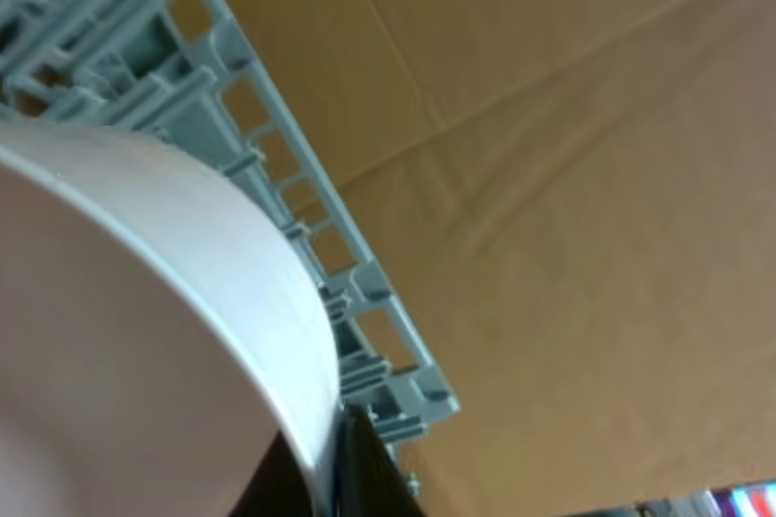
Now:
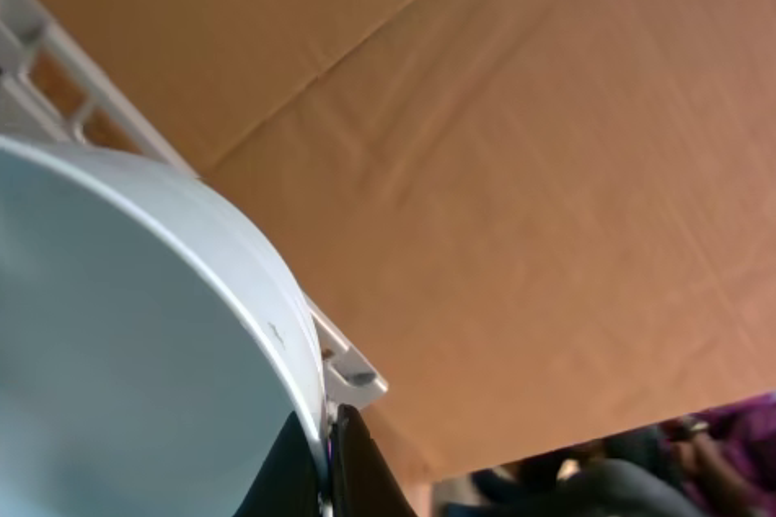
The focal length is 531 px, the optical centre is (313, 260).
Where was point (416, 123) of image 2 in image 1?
[508, 186]
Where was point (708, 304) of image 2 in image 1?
[744, 381]
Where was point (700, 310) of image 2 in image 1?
[736, 386]
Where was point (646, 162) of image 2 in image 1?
[700, 244]
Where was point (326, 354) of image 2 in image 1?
[410, 368]
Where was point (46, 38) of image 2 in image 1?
[249, 69]
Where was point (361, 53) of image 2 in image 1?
[473, 123]
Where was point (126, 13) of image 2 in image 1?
[283, 65]
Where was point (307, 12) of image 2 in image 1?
[435, 85]
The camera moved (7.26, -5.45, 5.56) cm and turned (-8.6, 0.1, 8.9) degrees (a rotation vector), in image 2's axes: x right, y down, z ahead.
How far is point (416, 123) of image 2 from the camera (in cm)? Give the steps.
Match in image 1: (508, 186)
Lens distortion: small
Corrected for the turn = (508, 186) rotated by (8.6, -0.1, -8.9) degrees = (494, 72)
Shift in x = 494 - 416 = 78 px
Pixels from centre = 494 - 313 = 181 px
Depth = (focal length × move right - pixels from centre × move ahead) / shift = (531 × 7.26 - 181 × 5.56) / 78 = (3855.06 - 1006.36) / 78 = 2848.7 / 78 = 36.5 cm
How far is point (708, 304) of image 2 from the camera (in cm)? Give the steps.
Match in image 1: (744, 381)
Lens distortion: small
Corrected for the turn = (744, 381) rotated by (8.6, -0.1, -8.9) degrees = (744, 233)
Shift in y = 233 - 304 = -71 px
Pixels from centre = 233 - 260 = -27 px
Depth = (focal length × move down - pixels from centre × move ahead) / shift = (531 × (-5.45) - (-27) × 5.56) / (-71) = (-2893.95 - (-150.12)) / (-71) = -2743.83 / (-71) = 38.6 cm
